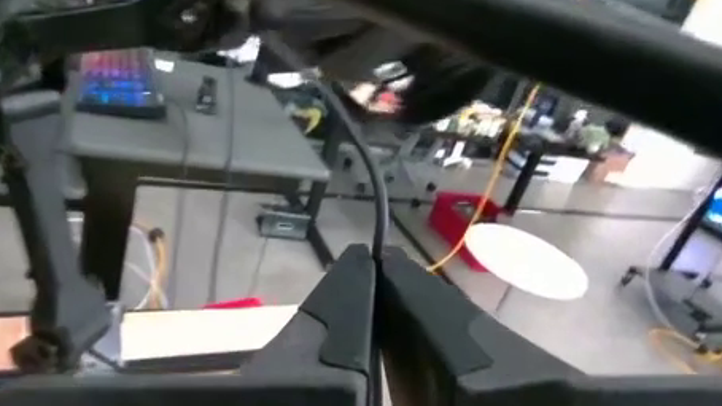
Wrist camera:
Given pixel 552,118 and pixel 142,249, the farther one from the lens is pixel 552,118.
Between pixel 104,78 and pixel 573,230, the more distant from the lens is pixel 573,230.
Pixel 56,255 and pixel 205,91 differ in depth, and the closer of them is pixel 56,255.
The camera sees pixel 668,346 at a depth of 9.4 feet.
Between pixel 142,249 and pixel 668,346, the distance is 9.0 feet.
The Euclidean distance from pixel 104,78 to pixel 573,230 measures 11.9 feet.
